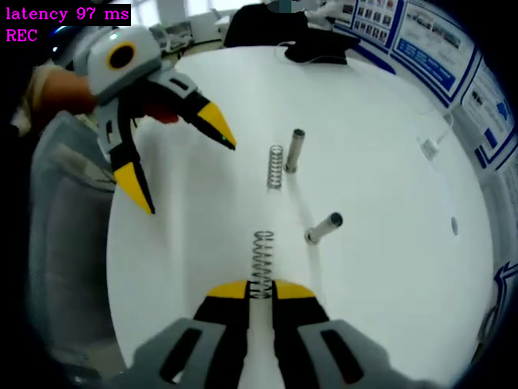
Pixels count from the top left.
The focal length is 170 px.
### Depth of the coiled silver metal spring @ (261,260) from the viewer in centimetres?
Roughly 15.5 cm from the viewpoint.

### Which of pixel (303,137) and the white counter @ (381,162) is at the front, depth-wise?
That would be pixel (303,137).

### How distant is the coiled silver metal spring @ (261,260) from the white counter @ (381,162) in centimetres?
Straight line: 22.3 cm.

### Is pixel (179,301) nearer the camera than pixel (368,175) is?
Yes.

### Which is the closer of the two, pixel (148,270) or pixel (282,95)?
Looks like pixel (148,270).

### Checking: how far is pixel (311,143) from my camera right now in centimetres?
It's 21.4 cm away.

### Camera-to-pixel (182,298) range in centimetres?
Depth: 13.5 cm.

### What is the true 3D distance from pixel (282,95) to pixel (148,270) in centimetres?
That's roughly 32.7 cm.

